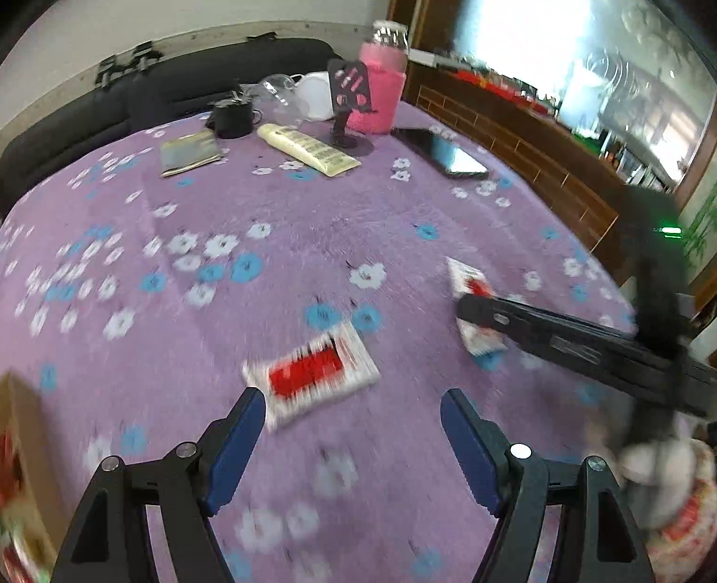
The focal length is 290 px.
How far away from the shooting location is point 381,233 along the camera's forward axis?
0.248m

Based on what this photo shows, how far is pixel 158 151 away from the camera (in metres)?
0.311

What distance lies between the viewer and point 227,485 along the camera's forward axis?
0.063m

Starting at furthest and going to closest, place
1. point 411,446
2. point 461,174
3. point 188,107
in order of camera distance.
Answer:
point 188,107
point 461,174
point 411,446

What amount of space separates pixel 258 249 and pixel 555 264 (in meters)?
0.298

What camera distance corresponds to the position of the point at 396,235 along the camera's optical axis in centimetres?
25.0

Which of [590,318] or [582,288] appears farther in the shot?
[582,288]

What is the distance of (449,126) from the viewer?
3.260ft

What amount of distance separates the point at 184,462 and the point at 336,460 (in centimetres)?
9.3

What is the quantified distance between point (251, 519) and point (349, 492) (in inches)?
2.15

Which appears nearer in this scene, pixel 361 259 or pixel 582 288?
pixel 361 259

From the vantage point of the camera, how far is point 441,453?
0.467 feet

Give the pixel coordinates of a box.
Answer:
(15, 461)

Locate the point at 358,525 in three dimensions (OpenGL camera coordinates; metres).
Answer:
(0.001, -0.119, -0.112)

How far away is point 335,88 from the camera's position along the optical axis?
0.293 metres

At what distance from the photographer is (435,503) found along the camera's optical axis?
0.123m

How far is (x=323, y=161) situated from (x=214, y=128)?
21.2 cm

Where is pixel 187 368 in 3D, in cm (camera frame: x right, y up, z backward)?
(-10.4, -4.5, -14.8)
